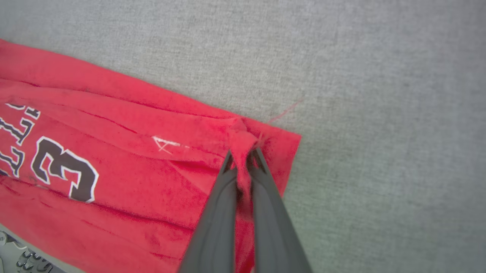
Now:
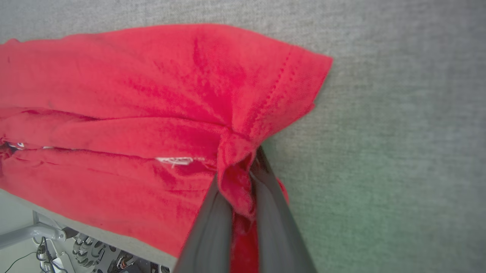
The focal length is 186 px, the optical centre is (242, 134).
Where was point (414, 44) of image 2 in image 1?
[333, 204]
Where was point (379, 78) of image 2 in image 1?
[311, 219]
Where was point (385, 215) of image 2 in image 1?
out of view
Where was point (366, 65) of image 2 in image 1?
[304, 209]
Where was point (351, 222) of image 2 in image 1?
out of view
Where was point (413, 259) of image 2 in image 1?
out of view
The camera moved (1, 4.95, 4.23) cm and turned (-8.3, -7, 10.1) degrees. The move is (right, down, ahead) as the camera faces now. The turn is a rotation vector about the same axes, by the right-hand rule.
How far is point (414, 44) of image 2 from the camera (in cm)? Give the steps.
In image 1: (333, 204)
Lens distortion: too large to triangulate
Estimated depth ≈ 6.7 cm
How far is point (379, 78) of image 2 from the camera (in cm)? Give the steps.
In image 1: (311, 219)
Lens distortion: small
With the camera's turn undone = (311, 219) rotated by (8.3, 7, -10.1) degrees = (346, 177)
Shift in y = 177 − 78 = 99 px
Pixels from centre = 177 − 134 = 43 px
Depth = (focal length × move down − pixels from centre × move ahead) / shift = (186 × 4.95 − 43 × 4.23) / 99 = (920.7 − 181.89) / 99 = 738.81 / 99 = 7.5 cm
